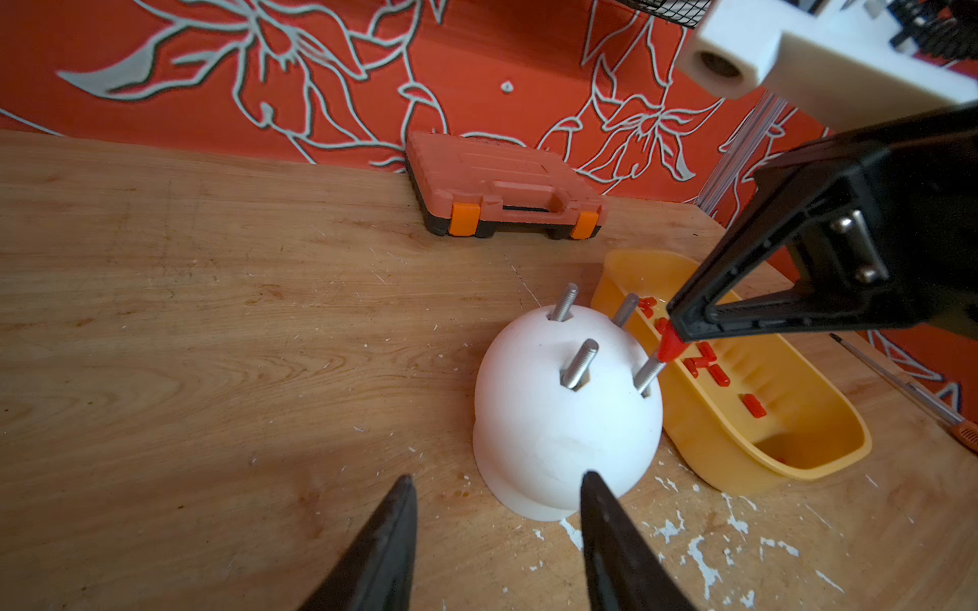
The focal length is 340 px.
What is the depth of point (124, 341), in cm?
23.7
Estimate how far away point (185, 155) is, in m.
0.410
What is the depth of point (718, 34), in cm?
12.8
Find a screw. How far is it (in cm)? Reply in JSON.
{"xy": [586, 355], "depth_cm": 16.0}
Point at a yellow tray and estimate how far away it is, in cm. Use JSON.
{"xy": [745, 452], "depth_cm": 23.9}
